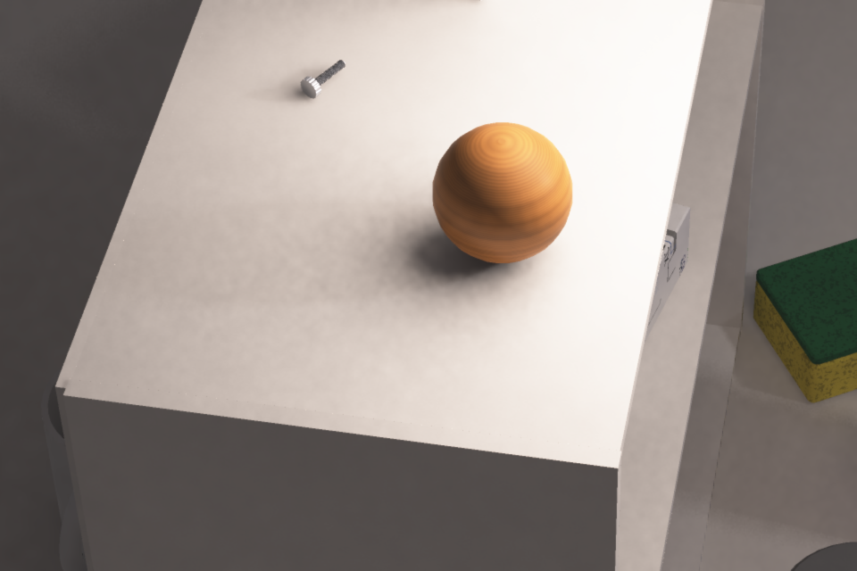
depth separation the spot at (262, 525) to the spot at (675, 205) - 27.3 centimetres.
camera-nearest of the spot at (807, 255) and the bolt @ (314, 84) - The bolt @ (314, 84).
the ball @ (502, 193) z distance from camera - 87.8 centimetres.
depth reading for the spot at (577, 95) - 96.1 centimetres.
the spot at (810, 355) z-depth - 140.6 centimetres.
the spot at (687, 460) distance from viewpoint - 139.7 centimetres.
